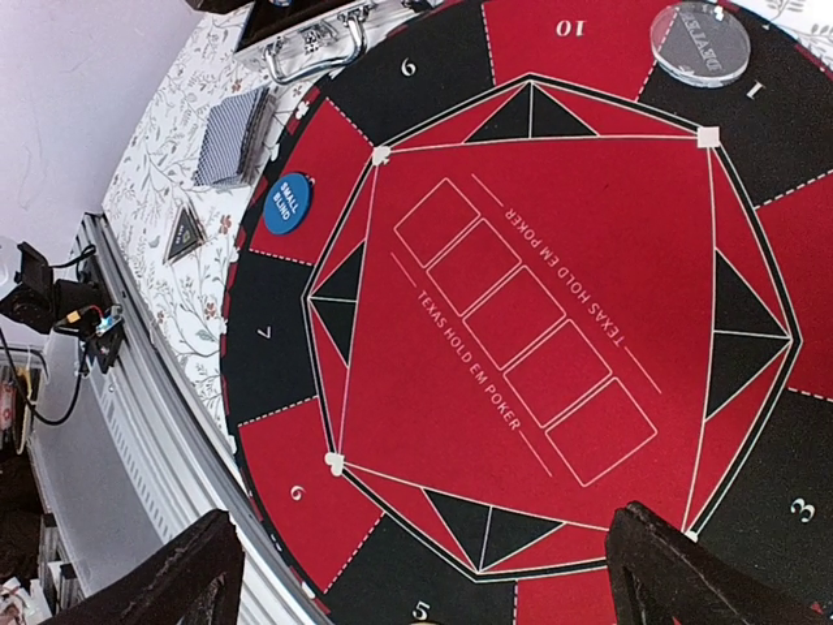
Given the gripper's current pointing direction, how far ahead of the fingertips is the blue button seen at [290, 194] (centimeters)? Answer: 26.0cm forward.
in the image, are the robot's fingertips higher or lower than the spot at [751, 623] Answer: The robot's fingertips are higher in the image.
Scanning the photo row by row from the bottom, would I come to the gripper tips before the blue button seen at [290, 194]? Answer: Yes.
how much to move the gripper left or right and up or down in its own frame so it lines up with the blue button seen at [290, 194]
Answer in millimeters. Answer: Move 96mm left and 31mm up.
